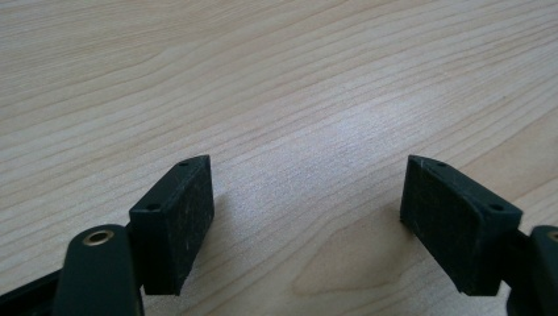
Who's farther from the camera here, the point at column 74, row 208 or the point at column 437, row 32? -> The point at column 437, row 32
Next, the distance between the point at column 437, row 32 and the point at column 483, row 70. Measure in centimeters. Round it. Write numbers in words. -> Three centimetres
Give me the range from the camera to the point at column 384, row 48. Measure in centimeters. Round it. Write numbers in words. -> Fifteen centimetres
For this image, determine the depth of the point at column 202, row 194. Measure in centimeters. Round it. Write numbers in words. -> Eight centimetres
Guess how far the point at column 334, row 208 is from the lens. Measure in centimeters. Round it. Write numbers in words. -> Eleven centimetres
